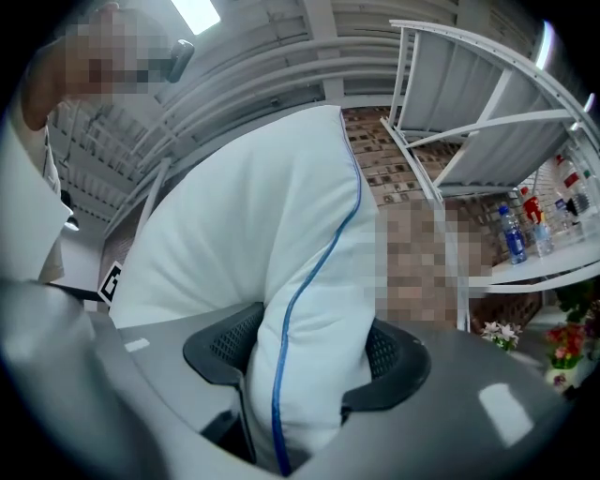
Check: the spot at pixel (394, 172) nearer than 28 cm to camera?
No
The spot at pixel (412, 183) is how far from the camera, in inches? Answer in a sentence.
The camera is separated from the spot at pixel (412, 183) by 23.2 in.
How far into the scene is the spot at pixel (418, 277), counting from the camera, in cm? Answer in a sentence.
The camera is separated from the spot at pixel (418, 277) by 45.8 cm.
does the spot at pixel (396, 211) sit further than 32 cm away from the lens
Yes
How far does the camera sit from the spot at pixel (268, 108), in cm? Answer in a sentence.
The spot at pixel (268, 108) sits 130.3 cm from the camera.
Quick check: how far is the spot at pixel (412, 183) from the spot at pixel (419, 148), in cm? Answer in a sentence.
The distance of the spot at pixel (412, 183) from the spot at pixel (419, 148) is about 29.4 cm.
